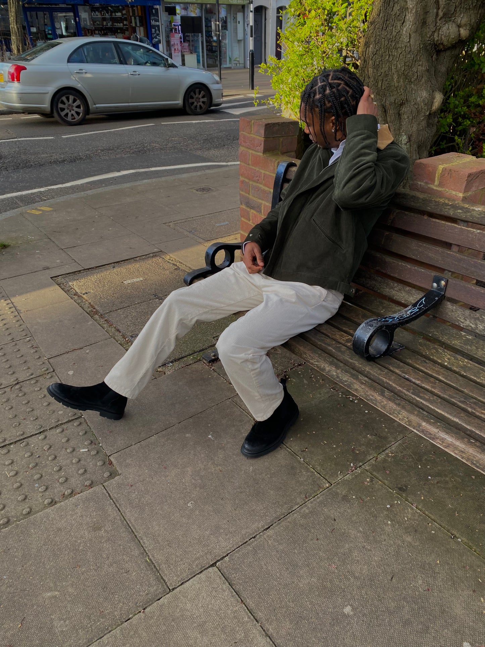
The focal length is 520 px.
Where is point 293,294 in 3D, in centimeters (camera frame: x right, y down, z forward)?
(23, -13, 236)

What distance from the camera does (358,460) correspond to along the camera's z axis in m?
2.42

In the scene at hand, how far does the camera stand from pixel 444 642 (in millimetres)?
1692

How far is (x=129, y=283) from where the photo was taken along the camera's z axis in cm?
423

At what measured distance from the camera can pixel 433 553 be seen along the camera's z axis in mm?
1985

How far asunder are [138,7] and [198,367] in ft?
87.7

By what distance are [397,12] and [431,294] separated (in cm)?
194

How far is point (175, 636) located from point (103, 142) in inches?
373

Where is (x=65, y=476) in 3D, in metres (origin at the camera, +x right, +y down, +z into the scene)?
(-0.80, 0.69, 2.36)

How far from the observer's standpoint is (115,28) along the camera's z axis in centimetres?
2452

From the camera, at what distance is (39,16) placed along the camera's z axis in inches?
896

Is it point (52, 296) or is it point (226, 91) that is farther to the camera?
point (226, 91)

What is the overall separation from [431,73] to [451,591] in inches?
116

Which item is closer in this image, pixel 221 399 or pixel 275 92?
pixel 221 399

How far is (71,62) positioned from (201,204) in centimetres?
700

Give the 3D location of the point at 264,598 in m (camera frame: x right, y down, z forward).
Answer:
(0.08, 0.97, 1.83)

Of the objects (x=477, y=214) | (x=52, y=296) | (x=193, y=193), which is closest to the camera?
(x=477, y=214)

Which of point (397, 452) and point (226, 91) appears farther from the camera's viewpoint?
point (226, 91)

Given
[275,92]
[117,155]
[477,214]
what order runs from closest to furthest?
[477,214]
[117,155]
[275,92]

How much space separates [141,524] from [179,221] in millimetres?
4033

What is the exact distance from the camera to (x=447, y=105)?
11.8 feet

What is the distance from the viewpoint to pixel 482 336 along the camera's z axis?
2203mm

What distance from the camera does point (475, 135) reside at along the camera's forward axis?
3.53m
